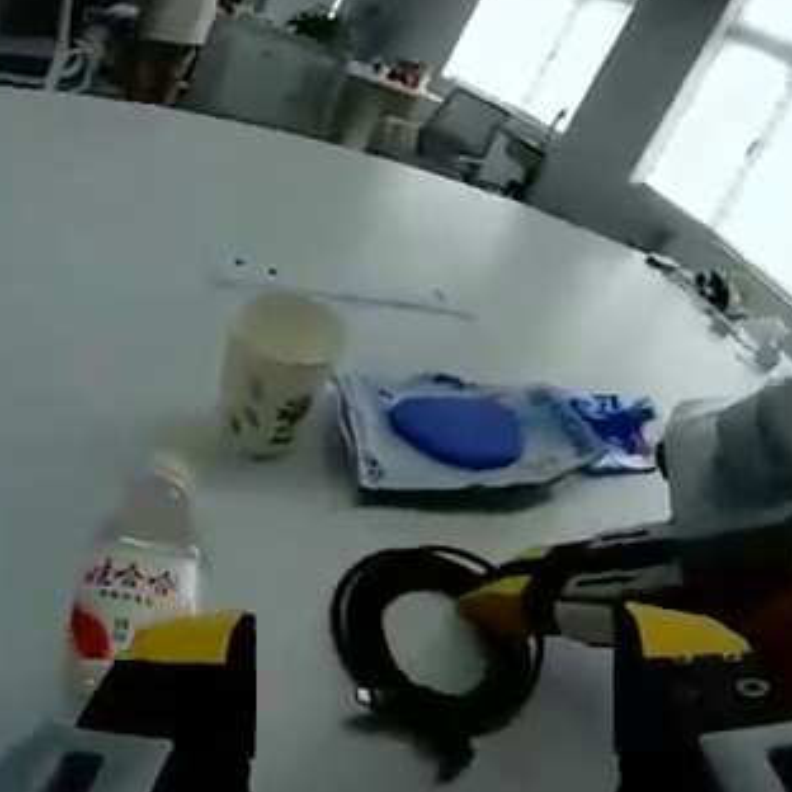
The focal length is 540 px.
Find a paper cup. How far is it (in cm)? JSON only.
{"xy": [285, 336], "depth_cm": 29.6}
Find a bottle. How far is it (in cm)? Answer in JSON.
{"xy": [140, 577], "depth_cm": 16.0}
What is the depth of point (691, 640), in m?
0.09
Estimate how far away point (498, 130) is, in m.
2.91
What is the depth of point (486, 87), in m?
3.77
